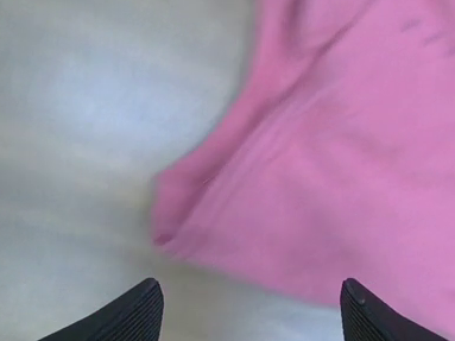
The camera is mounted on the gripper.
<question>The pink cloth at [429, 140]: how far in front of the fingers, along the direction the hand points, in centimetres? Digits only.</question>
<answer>12.0</answer>
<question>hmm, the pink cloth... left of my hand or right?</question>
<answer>right</answer>
